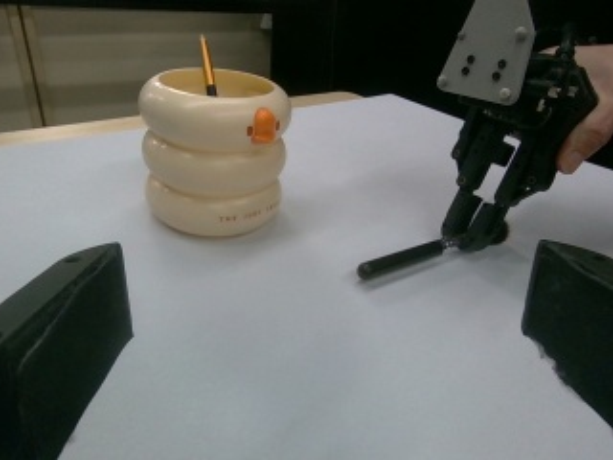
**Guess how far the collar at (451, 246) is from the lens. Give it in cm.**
Roughly 32 cm from the viewpoint.

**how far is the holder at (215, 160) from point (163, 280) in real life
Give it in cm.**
Somewhere around 8 cm.

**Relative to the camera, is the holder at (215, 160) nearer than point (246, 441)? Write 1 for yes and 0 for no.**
0

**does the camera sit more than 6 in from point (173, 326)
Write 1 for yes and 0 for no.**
1

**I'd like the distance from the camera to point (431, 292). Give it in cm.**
Roughly 28 cm from the viewpoint.

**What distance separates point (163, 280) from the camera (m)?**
0.25 m, roughly.

